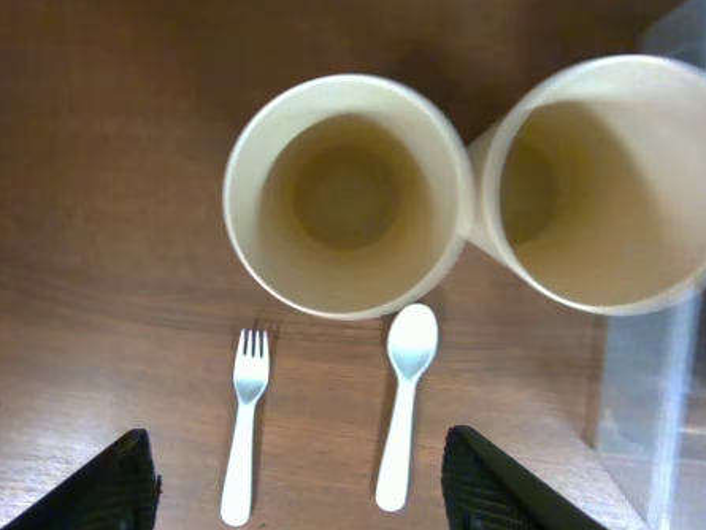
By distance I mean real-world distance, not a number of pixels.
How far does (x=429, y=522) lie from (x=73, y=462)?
28.2 centimetres

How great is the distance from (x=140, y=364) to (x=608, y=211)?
32.5 centimetres

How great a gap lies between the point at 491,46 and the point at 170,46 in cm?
21.5

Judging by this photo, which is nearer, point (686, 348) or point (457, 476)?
point (457, 476)

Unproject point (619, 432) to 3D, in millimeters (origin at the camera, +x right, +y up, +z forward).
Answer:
(189, -119, 382)

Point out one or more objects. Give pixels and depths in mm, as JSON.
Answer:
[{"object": "cups", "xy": [348, 195], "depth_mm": 358}]

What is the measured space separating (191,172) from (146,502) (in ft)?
0.987

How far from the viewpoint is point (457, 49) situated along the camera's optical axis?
0.347 m

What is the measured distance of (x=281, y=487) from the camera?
0.390 meters

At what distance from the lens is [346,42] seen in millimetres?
346

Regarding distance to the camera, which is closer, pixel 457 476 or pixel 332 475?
pixel 457 476

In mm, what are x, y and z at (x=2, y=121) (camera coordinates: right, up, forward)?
(-256, 105, 353)

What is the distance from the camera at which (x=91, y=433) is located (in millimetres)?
385

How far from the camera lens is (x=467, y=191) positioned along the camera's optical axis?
200mm

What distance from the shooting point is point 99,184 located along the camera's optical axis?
35.9 cm

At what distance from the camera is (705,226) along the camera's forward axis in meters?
0.211

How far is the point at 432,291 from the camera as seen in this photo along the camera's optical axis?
36.8 centimetres
